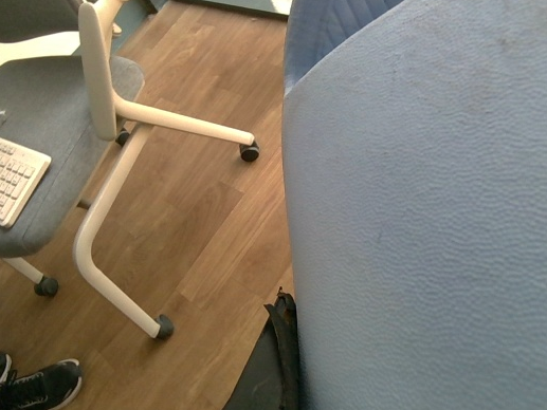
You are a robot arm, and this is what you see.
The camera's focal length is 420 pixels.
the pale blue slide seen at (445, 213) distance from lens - 6.1 cm.
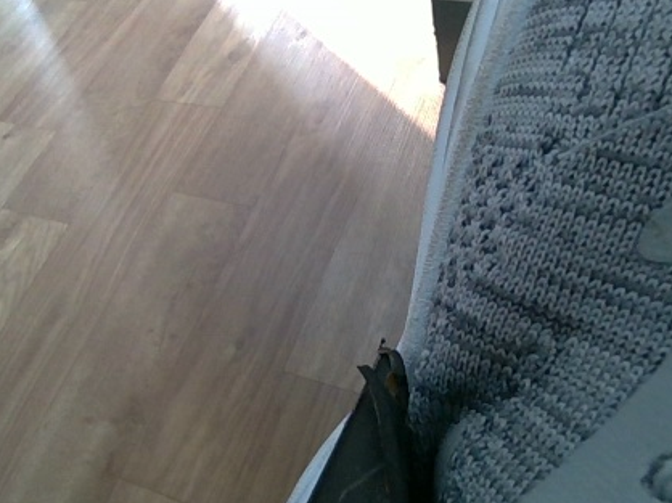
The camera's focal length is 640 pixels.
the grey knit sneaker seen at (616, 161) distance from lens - 7.1 cm.
